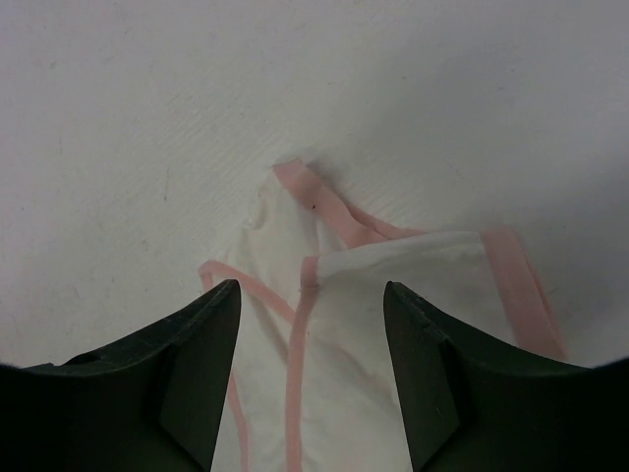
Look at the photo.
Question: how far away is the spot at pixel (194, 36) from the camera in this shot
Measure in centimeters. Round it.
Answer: 25 cm

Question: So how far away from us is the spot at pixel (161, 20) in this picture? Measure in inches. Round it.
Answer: 10 in

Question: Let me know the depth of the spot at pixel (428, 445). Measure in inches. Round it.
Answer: 4 in

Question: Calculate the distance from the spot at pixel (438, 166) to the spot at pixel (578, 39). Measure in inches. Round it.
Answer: 3 in

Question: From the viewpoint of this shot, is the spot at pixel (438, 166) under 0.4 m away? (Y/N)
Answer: Y

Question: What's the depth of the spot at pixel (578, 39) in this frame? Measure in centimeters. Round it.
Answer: 18 cm

